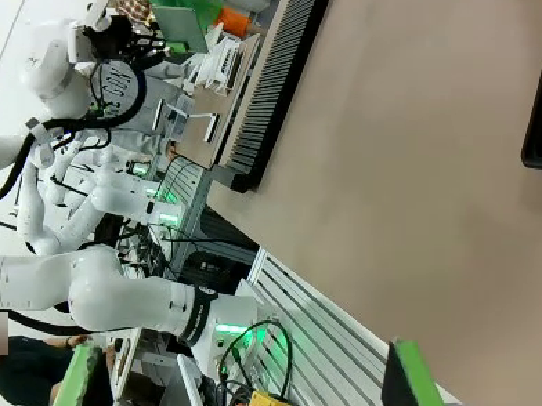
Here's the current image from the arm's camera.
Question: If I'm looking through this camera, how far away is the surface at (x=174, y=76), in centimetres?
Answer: 306.9 centimetres.

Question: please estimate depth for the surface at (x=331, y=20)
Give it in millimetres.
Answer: 822 millimetres.

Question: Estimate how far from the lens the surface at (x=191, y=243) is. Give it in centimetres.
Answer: 206.4 centimetres.

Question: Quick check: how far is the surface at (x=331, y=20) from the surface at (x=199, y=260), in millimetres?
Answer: 1643 millimetres.

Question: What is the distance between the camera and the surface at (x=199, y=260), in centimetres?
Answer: 229.3 centimetres.

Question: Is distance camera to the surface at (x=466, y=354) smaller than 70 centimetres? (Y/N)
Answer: Y.

